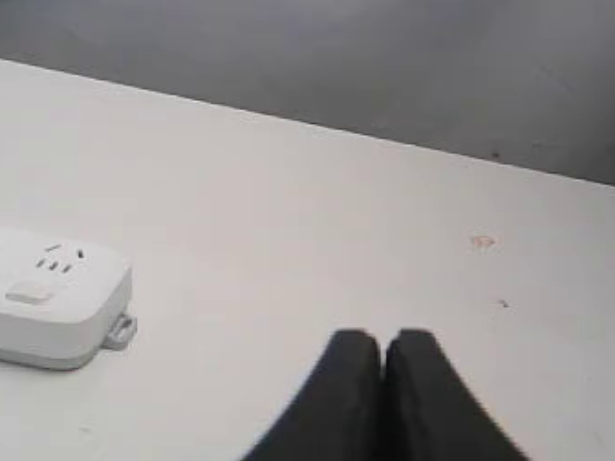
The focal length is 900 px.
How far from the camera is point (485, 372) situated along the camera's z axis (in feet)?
1.461

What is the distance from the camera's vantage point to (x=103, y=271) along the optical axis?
441 millimetres

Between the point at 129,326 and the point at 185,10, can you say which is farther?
the point at 185,10

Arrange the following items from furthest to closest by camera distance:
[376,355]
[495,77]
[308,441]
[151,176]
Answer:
1. [495,77]
2. [151,176]
3. [376,355]
4. [308,441]

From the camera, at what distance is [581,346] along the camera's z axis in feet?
1.560

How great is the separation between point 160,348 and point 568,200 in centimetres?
32.4

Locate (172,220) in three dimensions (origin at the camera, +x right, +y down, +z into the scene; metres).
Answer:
(-0.078, -0.006, 0.530)

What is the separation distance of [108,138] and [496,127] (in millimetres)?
313

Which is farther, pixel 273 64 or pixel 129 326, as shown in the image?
pixel 273 64

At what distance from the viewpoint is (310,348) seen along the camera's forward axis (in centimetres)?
44.6

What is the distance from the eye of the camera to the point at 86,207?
528mm

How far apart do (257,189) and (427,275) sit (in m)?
0.128

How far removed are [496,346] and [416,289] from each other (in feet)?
0.190

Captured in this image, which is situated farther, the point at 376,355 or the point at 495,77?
the point at 495,77

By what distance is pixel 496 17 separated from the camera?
0.685m

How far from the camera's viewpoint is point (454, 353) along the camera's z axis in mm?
455

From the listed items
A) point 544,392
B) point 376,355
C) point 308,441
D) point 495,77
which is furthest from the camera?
point 495,77

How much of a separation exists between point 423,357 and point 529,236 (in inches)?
18.96

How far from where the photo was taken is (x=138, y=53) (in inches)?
29.52

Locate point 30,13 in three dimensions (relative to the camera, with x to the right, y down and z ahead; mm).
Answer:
(-225, -177, 747)

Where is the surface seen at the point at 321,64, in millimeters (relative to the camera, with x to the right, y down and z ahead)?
(11, -135, 728)

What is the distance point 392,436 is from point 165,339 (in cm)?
35.2

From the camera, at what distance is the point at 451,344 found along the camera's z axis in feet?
1.516
